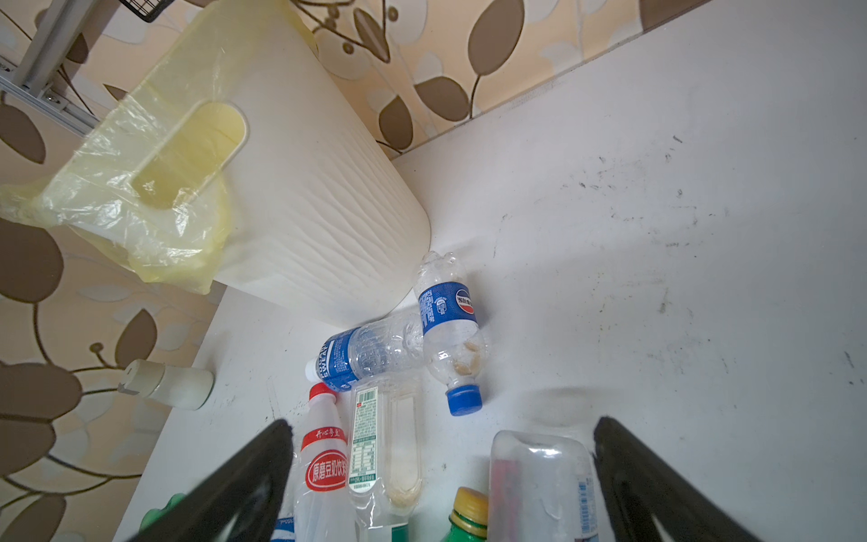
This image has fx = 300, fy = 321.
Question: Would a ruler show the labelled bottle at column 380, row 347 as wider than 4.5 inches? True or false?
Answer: false

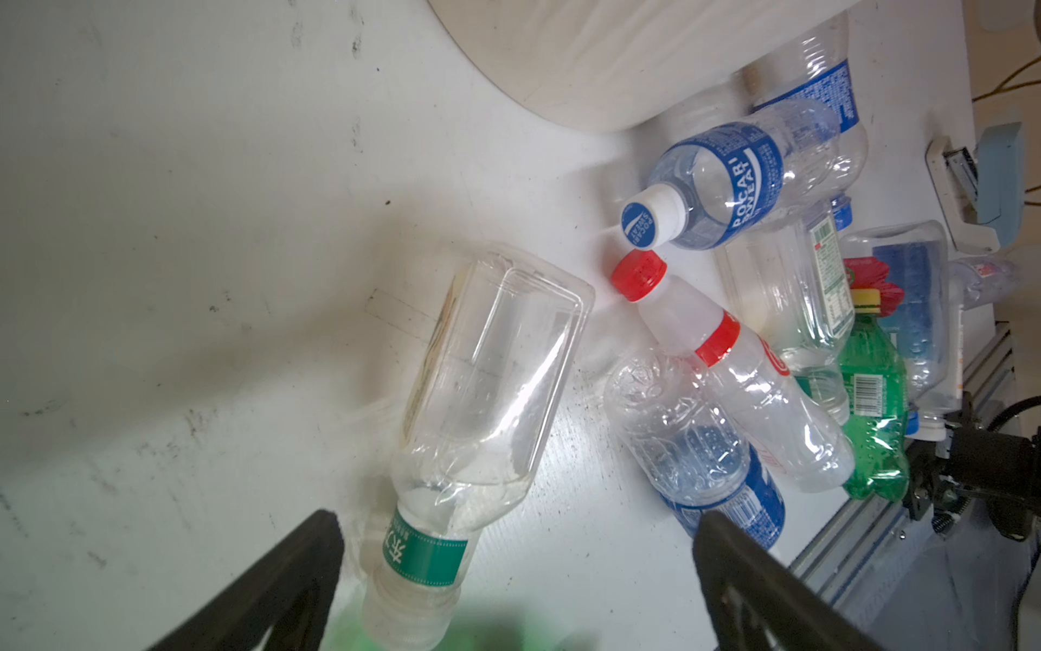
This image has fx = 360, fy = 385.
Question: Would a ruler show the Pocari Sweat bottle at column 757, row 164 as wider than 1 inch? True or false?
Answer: true

